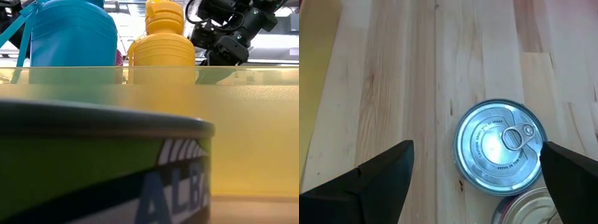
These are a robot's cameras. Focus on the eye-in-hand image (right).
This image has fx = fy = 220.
<question>distance from fingertips to the silver can near 500,147?</question>
<answer>92 mm</answer>
